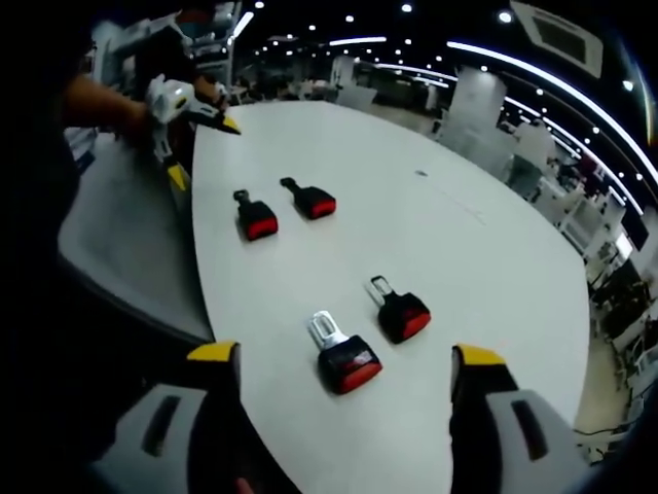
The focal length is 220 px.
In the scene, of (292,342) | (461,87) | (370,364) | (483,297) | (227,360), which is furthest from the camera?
(461,87)

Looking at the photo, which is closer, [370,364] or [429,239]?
[370,364]

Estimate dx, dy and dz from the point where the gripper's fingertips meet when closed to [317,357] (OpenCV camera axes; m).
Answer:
(-0.023, 0.044, 0.077)

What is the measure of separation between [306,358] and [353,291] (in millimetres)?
103

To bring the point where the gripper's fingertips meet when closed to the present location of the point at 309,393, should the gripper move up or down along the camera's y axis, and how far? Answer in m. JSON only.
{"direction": "down", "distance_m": 0.071}

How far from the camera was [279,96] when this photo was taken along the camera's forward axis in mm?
3995

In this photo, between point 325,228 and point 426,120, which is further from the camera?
point 426,120

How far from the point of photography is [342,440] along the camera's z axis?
143 mm

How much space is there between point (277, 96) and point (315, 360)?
5505mm

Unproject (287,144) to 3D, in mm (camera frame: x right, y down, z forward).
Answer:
(-156, -347, 623)

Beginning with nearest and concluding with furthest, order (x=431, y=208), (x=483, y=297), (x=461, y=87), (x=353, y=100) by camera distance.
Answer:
(x=483, y=297) → (x=431, y=208) → (x=353, y=100) → (x=461, y=87)

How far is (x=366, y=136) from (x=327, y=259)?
751 millimetres

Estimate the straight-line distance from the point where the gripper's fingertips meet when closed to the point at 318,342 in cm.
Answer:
9.7

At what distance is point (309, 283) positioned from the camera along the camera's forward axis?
0.27 metres

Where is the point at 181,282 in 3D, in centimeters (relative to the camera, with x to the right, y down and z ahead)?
(-20.3, 3.8, 23.2)

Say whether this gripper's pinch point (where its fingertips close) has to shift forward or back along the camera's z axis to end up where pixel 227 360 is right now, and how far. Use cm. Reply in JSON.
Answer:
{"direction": "back", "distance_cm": 5.2}

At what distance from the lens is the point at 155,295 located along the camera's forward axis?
16.5 cm

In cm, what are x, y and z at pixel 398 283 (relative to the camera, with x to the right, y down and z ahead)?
(8.5, 4.1, 28.7)

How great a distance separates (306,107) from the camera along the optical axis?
130.2cm

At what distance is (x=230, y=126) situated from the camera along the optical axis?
0.27m

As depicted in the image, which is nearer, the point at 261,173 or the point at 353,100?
the point at 261,173

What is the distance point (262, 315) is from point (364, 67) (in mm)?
5826

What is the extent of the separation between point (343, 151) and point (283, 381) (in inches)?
24.98

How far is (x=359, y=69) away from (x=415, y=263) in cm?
570.5

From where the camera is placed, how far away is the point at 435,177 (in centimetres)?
61.0

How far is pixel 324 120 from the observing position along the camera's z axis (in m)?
0.97

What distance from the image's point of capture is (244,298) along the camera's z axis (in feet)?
0.78
